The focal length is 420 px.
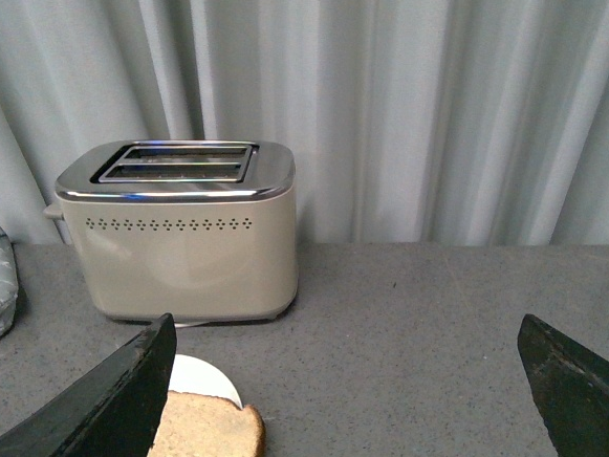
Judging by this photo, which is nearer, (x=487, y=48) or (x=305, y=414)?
(x=305, y=414)

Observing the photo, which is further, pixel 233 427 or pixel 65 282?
pixel 65 282

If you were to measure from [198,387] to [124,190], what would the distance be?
209 mm

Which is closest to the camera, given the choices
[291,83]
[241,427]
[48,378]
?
[241,427]

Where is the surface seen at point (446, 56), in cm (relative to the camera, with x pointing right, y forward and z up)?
(18.0, 52.9, 21.9)

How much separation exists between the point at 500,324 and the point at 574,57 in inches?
14.17

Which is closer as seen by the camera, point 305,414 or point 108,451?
point 108,451

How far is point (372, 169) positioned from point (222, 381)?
1.284 ft

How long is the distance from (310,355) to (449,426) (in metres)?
0.155

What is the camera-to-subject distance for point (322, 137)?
1.956 feet

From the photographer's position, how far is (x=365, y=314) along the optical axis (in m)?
0.517

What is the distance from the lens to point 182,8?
54.3 cm

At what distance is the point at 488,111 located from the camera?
580 mm

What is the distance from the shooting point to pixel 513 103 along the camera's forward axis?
0.558 metres

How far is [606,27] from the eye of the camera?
498mm

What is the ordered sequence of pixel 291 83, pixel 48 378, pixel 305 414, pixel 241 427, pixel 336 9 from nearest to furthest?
1. pixel 241 427
2. pixel 305 414
3. pixel 48 378
4. pixel 336 9
5. pixel 291 83

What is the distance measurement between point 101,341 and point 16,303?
15.7 cm

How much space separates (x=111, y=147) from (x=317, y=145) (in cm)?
27.1

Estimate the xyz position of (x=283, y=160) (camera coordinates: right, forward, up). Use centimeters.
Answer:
(-2.4, 47.9, 7.7)

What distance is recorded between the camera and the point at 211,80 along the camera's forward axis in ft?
1.834

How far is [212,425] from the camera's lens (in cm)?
35.7

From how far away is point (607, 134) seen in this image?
595 millimetres

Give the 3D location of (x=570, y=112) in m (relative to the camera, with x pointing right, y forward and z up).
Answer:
(0.361, 0.562, 0.157)
